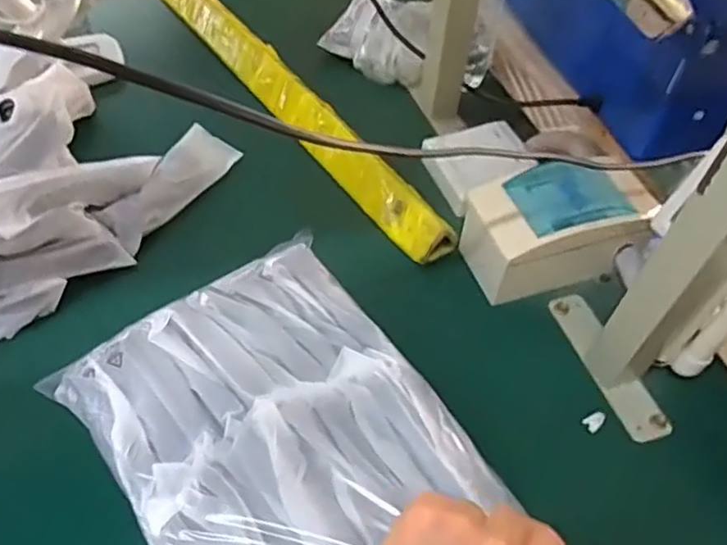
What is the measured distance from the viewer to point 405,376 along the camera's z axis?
0.417 meters

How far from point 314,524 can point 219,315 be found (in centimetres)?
16.0

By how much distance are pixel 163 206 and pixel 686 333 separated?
1.402ft

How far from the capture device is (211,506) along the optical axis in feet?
1.143

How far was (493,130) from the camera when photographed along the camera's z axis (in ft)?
2.080

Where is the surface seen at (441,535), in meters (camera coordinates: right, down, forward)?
(0.034, 0.119, 0.283)

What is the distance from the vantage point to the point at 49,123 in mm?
536

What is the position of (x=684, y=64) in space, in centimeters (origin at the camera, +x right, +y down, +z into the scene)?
(23.4, -15.1, 51.3)

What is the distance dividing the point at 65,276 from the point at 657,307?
44.3 centimetres

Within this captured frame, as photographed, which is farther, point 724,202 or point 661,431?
point 661,431

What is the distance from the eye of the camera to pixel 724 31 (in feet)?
1.645

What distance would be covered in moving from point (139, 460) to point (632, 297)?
1.099 feet

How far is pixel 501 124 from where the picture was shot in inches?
25.24

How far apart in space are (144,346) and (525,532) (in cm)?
26.4

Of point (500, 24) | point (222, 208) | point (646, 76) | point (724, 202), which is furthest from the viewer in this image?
point (500, 24)

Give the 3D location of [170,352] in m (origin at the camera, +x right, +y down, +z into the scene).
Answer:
(-0.132, 0.055, 0.416)

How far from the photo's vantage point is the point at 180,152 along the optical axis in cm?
60.6

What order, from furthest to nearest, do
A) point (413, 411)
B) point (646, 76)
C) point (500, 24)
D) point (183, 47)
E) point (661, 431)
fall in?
point (183, 47)
point (500, 24)
point (646, 76)
point (661, 431)
point (413, 411)

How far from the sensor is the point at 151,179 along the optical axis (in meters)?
0.576

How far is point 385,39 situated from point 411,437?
467mm

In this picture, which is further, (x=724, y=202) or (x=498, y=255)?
(x=498, y=255)

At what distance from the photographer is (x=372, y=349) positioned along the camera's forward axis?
43.1cm
